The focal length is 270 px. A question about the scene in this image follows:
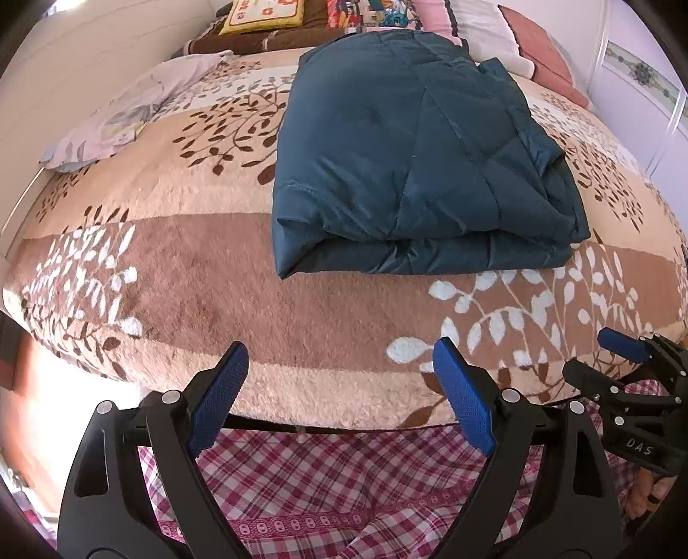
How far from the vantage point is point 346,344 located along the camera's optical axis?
186 millimetres

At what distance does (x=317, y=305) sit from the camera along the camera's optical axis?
7.82 inches

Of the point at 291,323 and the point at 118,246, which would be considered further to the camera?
the point at 118,246

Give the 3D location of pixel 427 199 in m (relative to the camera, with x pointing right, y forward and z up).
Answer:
(0.047, 0.140, 0.045)

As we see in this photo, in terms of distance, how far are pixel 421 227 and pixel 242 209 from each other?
0.569 feet

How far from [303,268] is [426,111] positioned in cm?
13.7

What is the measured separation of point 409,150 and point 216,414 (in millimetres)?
161

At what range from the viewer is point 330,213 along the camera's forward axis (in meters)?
0.144

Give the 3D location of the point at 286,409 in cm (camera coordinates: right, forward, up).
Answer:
(-4.0, 16.8, -9.2)

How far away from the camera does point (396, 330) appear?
0.191 meters

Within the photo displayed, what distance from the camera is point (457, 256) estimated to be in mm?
180

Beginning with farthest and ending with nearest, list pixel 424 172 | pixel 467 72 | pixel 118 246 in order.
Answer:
pixel 118 246 → pixel 467 72 → pixel 424 172

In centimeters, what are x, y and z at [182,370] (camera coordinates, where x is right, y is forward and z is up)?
(-12.7, 17.1, -7.2)

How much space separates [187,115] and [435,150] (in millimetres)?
510

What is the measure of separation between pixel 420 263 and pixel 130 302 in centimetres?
26.1

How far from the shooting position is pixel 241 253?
21.7 cm

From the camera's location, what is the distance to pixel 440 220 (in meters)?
0.147

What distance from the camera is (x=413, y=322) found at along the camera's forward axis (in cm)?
19.3

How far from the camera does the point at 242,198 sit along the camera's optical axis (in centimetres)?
24.5

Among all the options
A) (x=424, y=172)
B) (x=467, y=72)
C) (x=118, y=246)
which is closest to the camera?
(x=424, y=172)

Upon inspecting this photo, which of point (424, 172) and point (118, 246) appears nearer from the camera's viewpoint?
point (424, 172)

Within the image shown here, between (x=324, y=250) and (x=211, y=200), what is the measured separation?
0.539 ft
